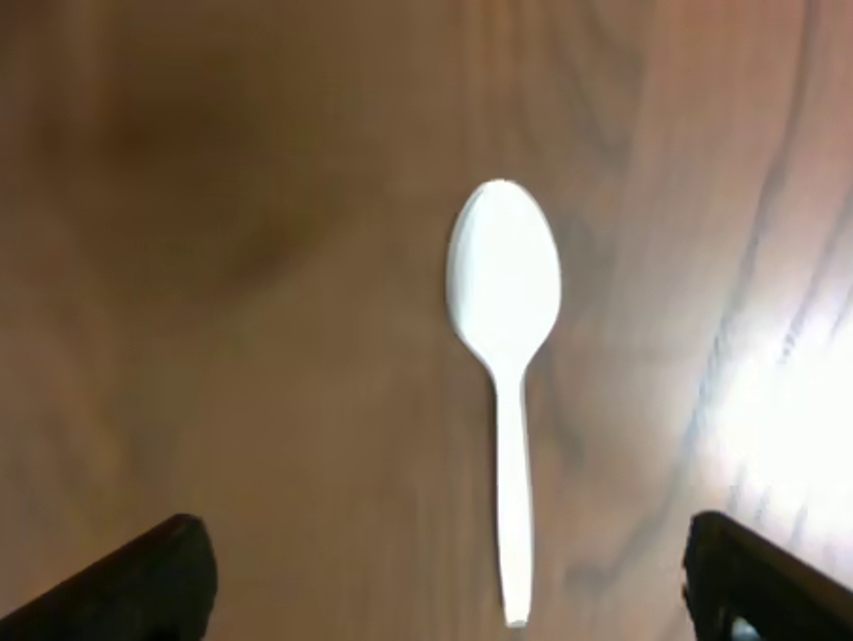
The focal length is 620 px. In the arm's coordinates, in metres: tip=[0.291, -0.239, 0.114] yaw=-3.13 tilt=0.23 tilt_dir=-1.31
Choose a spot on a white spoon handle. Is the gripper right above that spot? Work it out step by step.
White spoon handle: at (508, 387)
Where the gripper would land: (460, 364)
Offset right in the image ~ 0.017 m
Offset up in the image ~ -0.008 m
Image right, in the arm's axes = (cos(yaw), sin(yaw)) = (cos(-3.13), sin(-3.13)) = (-1.000, -0.012)
Image up, in the arm's axes = (-sin(yaw), cos(yaw)) = (0.012, -1.000)
Move = offset right * image right + offset up * image up = 0.017 * (-1.000, -0.012) + (-0.008) * (0.012, -1.000) = (-0.017, 0.008) m
Target = tip + move = (0.291, -0.239) + (-0.017, 0.008) = (0.274, -0.231) m
Length of the move = sqrt((-0.017)**2 + 0.008**2) = 0.019 m
Lined up (within 0.02 m)? 0.019 < 0.02, so yes
